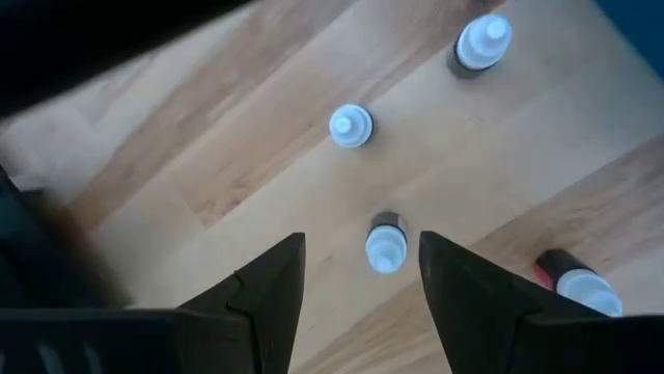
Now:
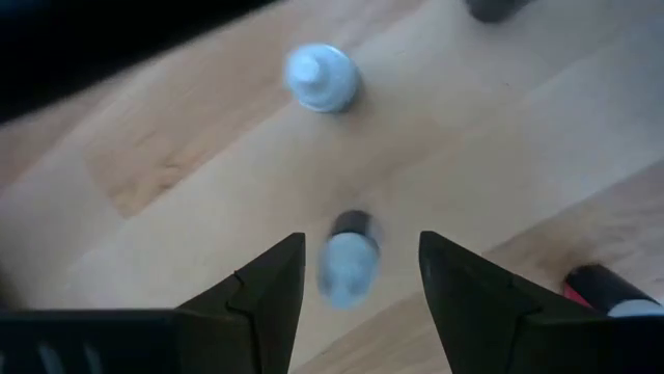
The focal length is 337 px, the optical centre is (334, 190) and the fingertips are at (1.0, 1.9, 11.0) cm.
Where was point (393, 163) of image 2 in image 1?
[407, 178]
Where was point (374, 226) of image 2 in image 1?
[400, 221]
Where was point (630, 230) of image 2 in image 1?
[582, 221]
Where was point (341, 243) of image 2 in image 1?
[380, 233]
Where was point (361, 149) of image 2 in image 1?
[382, 169]
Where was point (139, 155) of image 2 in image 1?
[217, 180]
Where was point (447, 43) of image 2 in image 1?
[437, 94]
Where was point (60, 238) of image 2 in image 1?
[155, 244]
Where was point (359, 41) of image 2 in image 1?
[372, 95]
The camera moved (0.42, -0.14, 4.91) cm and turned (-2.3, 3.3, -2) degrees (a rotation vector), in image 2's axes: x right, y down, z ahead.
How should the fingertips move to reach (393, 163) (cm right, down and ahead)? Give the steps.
In image 1: (407, 178)
Lens distortion: small
Corrected for the turn = (407, 178) rotated by (2.3, -3.3, 2) degrees = (388, 167)
Parallax in x = 388 − 393 = -5 px, too small to triangulate
Estimated depth ≈ 12.6 cm
Right of the camera = (x − centre x) × depth / focal length = (393 − 334) × 12.6 / 337 = 2.2 cm
Down from the camera = (y − centre y) × depth / focal length = (163 − 190) × 12.6 / 337 = -1.0 cm
From the fingertips = (right, down, depth) − fingertips = (2.2, -1.0, 12.6) − (1.0, 1.9, 11.0) = (1.2, -2.9, 1.6) cm
If I closed now, would that point be between the fingertips? no
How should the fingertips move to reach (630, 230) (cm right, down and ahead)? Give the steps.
In image 1: (582, 221)
Lens distortion: small
Corrected for the turn = (582, 221) rotated by (2.3, -3.3, 2) degrees = (552, 214)
Parallax in x = 552 − 630 = -78 px
Pixels from centre = 552 − 334 = 218 px
Depth = (focal length × move right − pixels from centre × move ahead) / parallax = (337 × 0.42 − 218 × 4.91) / (-78) = (141.54 − 1070.38) / (-78) = -928.84 / (-78) = 11.9 cm
Right of the camera = (x − centre x) × depth / focal length = (630 − 334) × 11.9 / 337 = 10.5 cm
Down from the camera = (y − centre y) × depth / focal length = (230 − 190) × 11.9 / 337 = 1.4 cm
From the fingertips = (right, down, depth) − fingertips = (10.5, 1.4, 11.9) − (1.0, 1.9, 11.0) = (9.5, -0.5, 0.9) cm
If I closed now, would that point be between the fingertips? no
